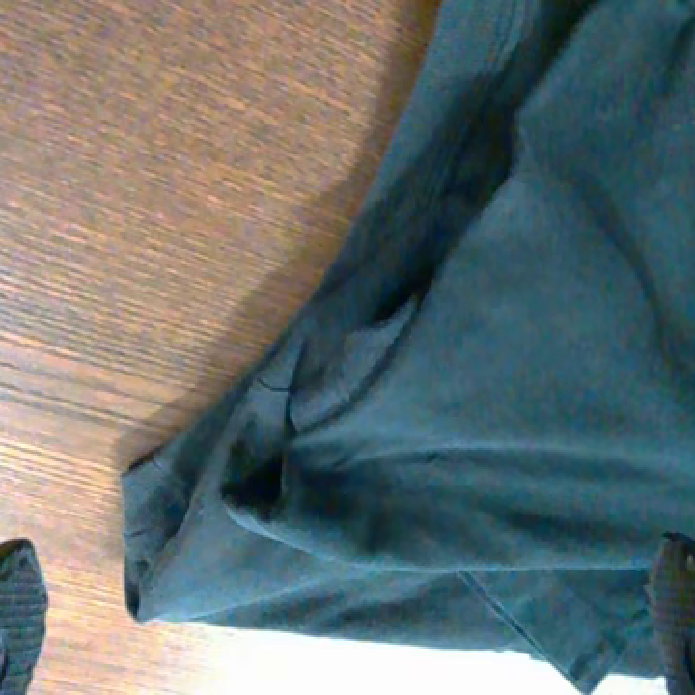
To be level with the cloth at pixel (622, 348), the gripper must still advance 10.3 centimeters.
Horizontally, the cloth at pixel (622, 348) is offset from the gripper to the right.
